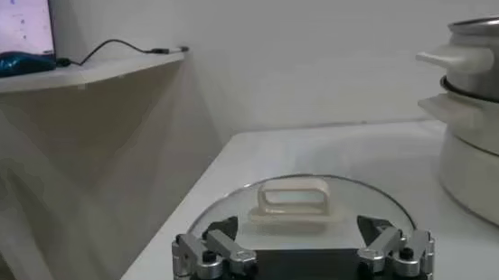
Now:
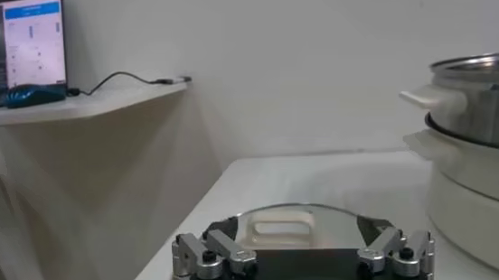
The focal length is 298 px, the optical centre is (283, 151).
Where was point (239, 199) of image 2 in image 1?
[243, 171]
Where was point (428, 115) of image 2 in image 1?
[444, 78]
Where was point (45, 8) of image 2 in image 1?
out of view
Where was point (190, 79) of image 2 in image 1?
[187, 49]
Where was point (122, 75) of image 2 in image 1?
[115, 43]
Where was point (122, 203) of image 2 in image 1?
[120, 180]
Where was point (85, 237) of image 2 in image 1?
[83, 214]
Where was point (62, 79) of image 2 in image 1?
[50, 49]
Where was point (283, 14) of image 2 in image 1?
out of view
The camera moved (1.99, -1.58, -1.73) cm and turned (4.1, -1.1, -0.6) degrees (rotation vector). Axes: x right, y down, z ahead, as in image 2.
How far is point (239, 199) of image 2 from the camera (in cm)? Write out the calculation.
Same point in image 1: (243, 171)
Lens distortion: small
With the camera's turn undone = (243, 171) rotated by (-4.1, 1.1, 0.6) degrees = (248, 192)
Parallax in x = 248 - 239 = 9 px, too small to triangulate
Depth by eye ~ 56.8 cm
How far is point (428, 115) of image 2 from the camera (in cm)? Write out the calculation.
Same point in image 1: (444, 78)
Lens distortion: small
With the camera's turn undone = (444, 78) rotated by (-4.1, 1.1, 0.6) degrees = (450, 101)
Parallax in x = 450 - 428 = 22 px
Pixels from centre = 450 - 283 = 167 px
Depth = (focal length * move right - pixels from centre * move ahead) / parallax = (298 * 1.99 - 167 * (-1.73)) / 22 = (593.02 - (-288.91)) / 22 = 881.93 / 22 = 40.1 cm
